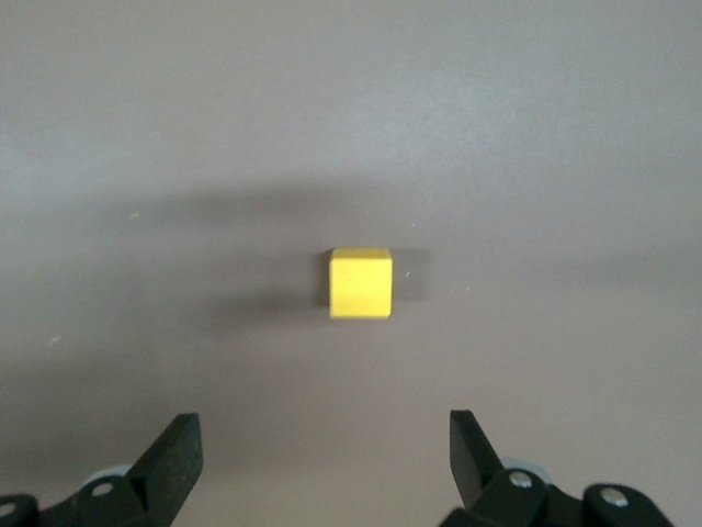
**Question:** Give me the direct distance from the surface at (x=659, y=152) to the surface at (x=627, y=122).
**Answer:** 1.6 inches.

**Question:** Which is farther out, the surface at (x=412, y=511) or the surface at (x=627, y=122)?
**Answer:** The surface at (x=412, y=511).

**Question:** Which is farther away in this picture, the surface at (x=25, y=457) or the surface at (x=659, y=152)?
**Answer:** The surface at (x=25, y=457).

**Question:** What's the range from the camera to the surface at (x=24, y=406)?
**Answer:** 16.6 inches.

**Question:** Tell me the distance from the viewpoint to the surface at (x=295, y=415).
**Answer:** 16.7 inches.

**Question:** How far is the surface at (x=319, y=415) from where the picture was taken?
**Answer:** 16.7 inches.

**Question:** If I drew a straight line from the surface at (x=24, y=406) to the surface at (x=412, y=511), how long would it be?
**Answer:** 16.2 inches.

